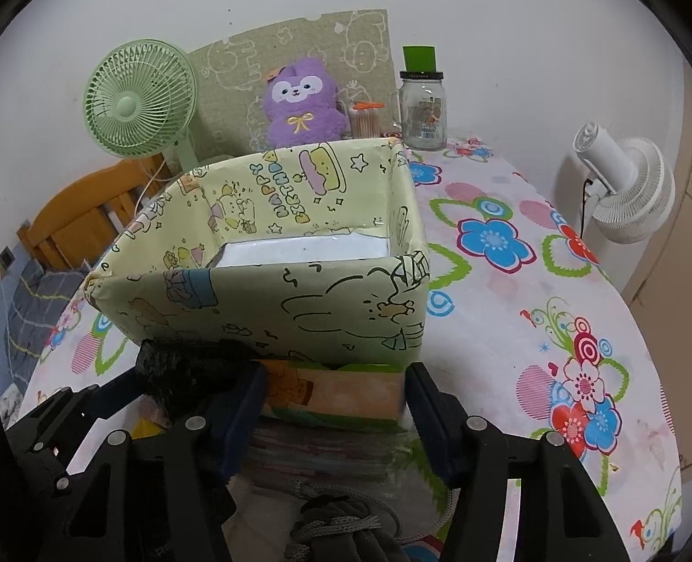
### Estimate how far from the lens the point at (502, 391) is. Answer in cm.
14.5 centimetres.

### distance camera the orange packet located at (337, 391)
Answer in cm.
I'd say 11.1 centimetres.

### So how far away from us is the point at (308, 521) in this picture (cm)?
Its depth is about 8.3 centimetres.

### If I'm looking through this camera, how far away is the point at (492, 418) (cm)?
Roughly 13.4 centimetres from the viewpoint.

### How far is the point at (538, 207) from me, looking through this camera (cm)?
About 28.2 centimetres from the camera.

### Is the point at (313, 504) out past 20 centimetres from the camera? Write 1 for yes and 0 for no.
0

